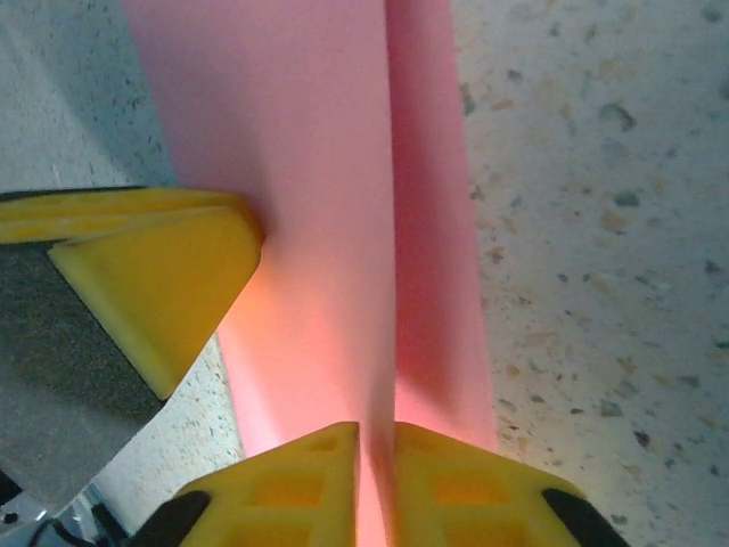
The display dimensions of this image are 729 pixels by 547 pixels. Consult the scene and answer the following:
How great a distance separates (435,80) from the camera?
7.2cm

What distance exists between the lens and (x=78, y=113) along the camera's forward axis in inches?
7.31

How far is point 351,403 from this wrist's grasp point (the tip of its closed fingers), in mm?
16

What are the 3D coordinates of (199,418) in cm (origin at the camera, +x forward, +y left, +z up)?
(18.8, 7.0, -6.0)

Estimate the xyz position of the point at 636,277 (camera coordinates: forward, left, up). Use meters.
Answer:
(0.060, -0.037, 0.000)

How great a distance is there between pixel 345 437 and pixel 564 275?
0.154 ft

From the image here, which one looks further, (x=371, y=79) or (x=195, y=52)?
(x=195, y=52)

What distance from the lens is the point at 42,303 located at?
0.245ft

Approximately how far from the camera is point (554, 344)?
0.07 metres

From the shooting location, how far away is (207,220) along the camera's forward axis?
0.10 meters

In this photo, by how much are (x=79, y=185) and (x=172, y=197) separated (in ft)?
0.44

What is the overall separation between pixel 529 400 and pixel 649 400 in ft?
0.06

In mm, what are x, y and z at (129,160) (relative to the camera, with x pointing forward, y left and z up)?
(163, 87, 43)

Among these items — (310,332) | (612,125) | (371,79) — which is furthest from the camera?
(310,332)

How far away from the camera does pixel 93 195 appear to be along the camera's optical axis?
0.385 feet

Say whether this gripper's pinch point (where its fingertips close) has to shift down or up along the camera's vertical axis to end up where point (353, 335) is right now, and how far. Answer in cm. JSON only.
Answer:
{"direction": "up", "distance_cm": 2.2}

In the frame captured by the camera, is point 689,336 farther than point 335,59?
No

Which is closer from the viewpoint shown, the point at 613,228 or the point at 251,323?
the point at 613,228

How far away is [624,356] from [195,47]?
0.12 m

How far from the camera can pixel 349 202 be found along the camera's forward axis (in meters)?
0.09

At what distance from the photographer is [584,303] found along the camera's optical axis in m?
0.07

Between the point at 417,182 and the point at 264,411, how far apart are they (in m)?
0.10

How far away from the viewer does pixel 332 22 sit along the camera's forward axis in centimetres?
8.2

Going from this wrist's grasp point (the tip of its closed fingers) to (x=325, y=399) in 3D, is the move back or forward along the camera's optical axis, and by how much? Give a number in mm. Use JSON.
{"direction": "forward", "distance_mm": 23}

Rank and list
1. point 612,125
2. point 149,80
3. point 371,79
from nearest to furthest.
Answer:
point 612,125 < point 371,79 < point 149,80

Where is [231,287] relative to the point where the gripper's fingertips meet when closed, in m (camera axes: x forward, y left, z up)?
(0.007, 0.031, 0.032)
